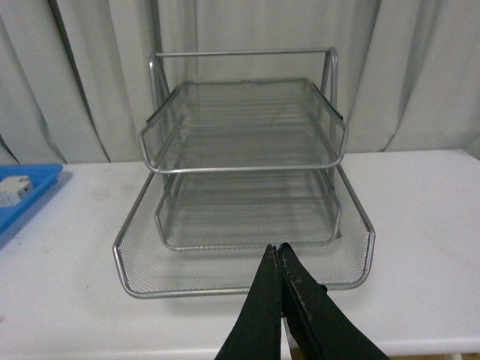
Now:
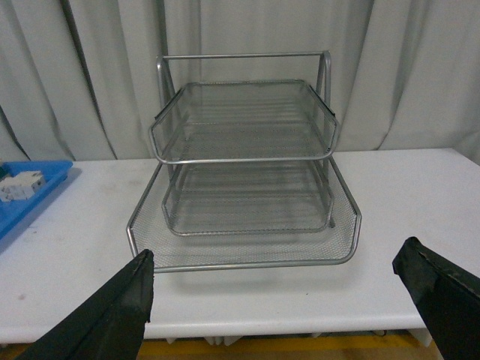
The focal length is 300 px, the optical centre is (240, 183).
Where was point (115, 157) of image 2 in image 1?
[109, 160]
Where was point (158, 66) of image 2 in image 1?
[150, 64]
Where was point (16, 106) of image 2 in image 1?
[1, 107]
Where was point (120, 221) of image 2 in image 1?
[111, 231]
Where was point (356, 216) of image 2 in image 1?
[369, 233]
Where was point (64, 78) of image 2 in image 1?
[52, 77]
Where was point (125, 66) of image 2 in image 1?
[117, 64]
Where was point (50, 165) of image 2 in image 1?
[39, 169]
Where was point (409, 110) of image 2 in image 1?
[418, 110]
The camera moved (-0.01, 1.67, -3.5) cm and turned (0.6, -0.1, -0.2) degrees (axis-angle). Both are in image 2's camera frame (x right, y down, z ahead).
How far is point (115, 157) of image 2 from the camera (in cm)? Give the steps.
Match in image 1: (109, 160)
Lens distortion: small
Corrected for the turn = (109, 160) rotated by (-0.6, 0.1, 0.2) degrees = (110, 163)
Shift in y = 163 - 157 = 6 px, too small to triangulate
Depth by eye ≈ 73.1 cm
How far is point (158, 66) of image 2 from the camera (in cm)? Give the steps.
Match in image 1: (150, 64)
Lens distortion: small
Corrected for the turn = (150, 64) rotated by (-0.6, 0.1, 0.2) degrees = (151, 67)
Shift in x = 151 - 158 = -7 px, too small to triangulate
Depth by eye ≈ 48.9 cm
